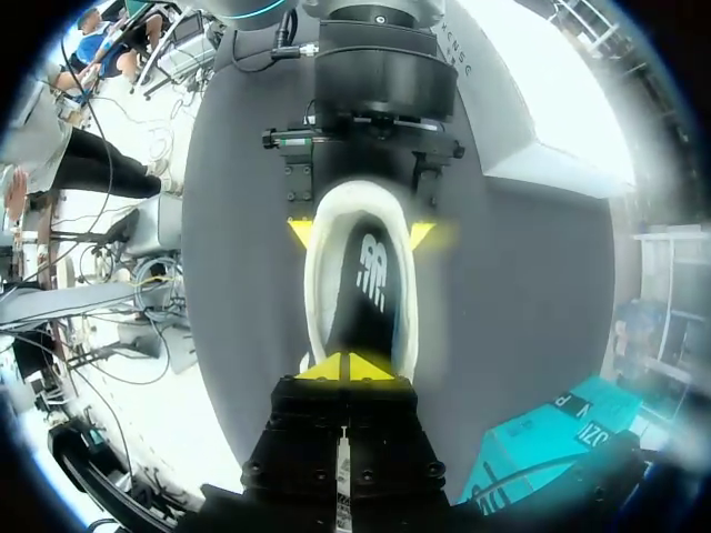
Question: Report the depth value at the spot at 372,422. Answer in meters.
Answer: 0.07

Question: Camera-to-spot at 476,102 range? Answer in meters.
Answer: 0.19

Question: In this picture, how far from the camera is the dark insole located at 363,277? Answer in meters.
Answer: 0.20

